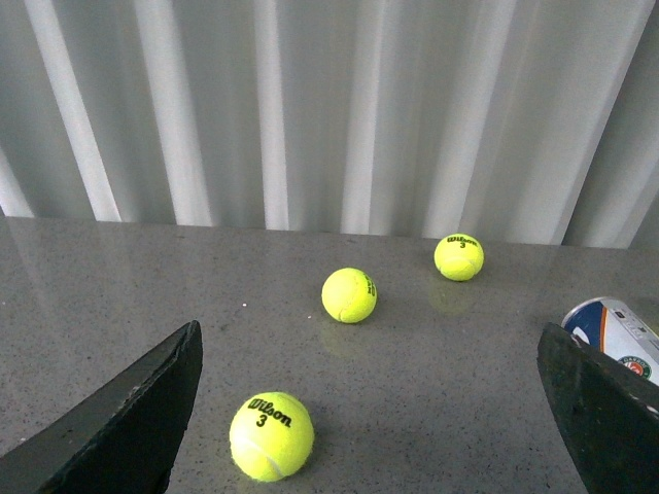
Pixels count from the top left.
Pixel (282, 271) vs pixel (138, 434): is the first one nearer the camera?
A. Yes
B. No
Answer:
B.
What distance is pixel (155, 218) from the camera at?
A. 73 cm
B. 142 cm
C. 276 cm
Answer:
A.
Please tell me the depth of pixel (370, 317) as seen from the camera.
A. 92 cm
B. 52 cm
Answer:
B.
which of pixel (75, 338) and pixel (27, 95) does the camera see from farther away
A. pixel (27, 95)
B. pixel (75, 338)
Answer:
A.
